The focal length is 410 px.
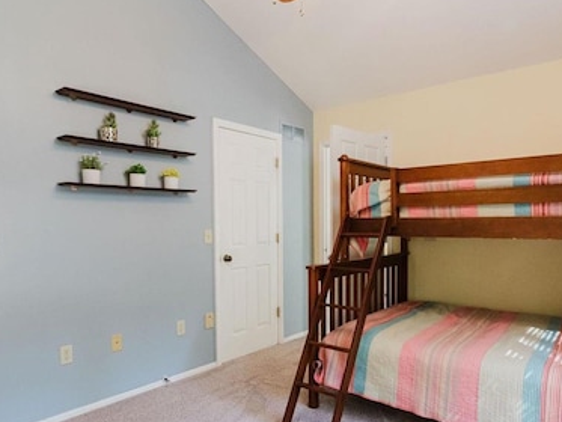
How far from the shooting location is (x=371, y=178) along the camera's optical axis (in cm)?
315

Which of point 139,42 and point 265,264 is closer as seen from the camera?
point 139,42

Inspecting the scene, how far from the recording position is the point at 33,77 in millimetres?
2631

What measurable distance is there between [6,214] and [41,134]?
502 mm

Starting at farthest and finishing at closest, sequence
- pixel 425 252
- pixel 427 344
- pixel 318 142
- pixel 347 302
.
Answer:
pixel 318 142 → pixel 425 252 → pixel 347 302 → pixel 427 344

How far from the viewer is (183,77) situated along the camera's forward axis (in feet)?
10.8

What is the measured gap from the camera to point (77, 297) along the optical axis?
9.06 ft

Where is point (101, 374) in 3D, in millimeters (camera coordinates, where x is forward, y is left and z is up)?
(2827, 1168, -1096)

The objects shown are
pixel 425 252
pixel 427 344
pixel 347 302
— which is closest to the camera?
pixel 427 344

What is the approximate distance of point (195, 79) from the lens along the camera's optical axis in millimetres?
3380

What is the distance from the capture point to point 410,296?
3.63 metres

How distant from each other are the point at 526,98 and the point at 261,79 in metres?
2.23

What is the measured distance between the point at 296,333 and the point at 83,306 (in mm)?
2056

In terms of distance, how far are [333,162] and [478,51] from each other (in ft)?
4.46

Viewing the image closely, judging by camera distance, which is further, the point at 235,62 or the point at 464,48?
the point at 235,62

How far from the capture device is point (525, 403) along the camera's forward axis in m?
1.74

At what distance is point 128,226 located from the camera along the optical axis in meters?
3.00

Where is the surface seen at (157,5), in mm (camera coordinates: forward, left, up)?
(3188, 848, 1451)

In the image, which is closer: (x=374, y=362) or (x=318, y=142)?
(x=374, y=362)

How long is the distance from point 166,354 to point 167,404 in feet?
1.50

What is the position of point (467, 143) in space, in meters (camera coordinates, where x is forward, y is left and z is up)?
(3.30, -1.57, 0.55)

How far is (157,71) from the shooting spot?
10.4 feet

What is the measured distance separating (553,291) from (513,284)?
287 millimetres
